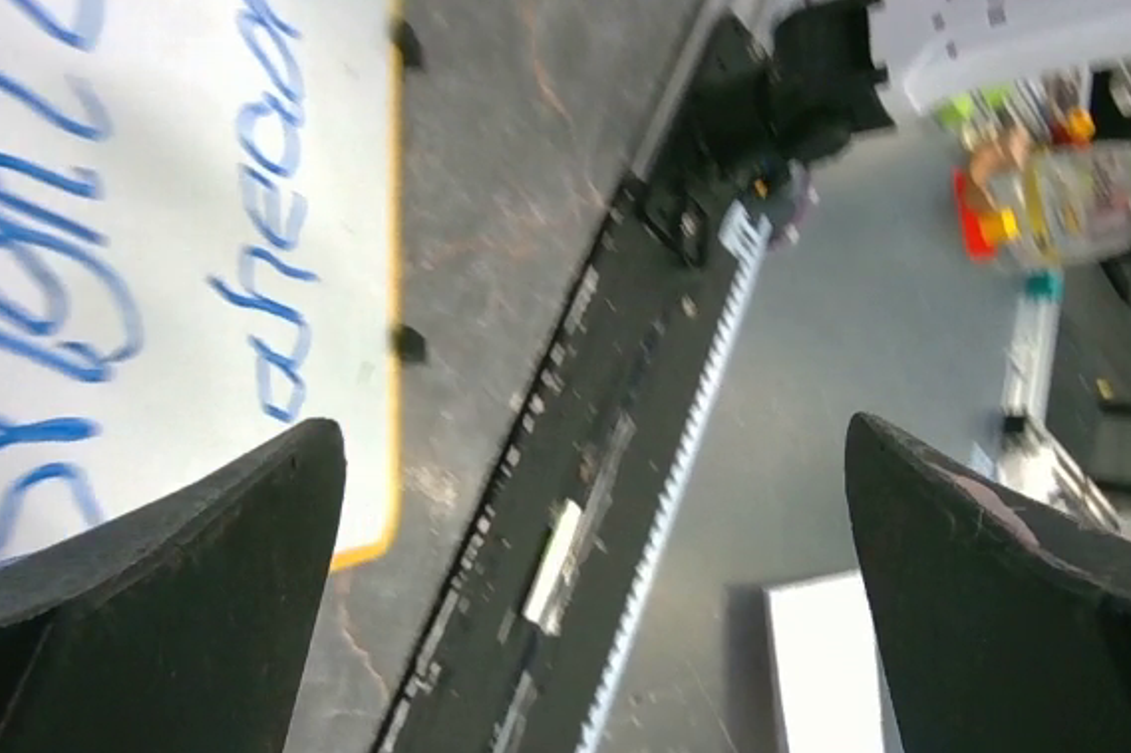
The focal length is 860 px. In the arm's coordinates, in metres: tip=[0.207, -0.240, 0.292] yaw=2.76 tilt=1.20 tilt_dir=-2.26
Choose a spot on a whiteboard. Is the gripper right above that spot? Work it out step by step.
Whiteboard: at (76, 225)
Where the gripper would land: (192, 481)
Offset right in the image ≈ -0.068 m
Offset up in the image ≈ 0.058 m
Image right, in the arm's axes = (cos(yaw), sin(yaw)) = (cos(2.76), sin(2.76)) = (-0.928, 0.372)
Image up, in the arm's axes = (-sin(yaw), cos(yaw)) = (-0.372, -0.928)
Move = offset right * image right + offset up * image up = -0.068 * (-0.928, 0.372) + 0.058 * (-0.372, -0.928) = (0.042, -0.079) m
New position = tip + move = (0.207, -0.240) + (0.042, -0.079) = (0.249, -0.319) m
Length of the move = sqrt(0.042^2 + (-0.079)^2) = 0.089 m
Lined up (within 0.02 m)? 0.089 >= 0.02, so no
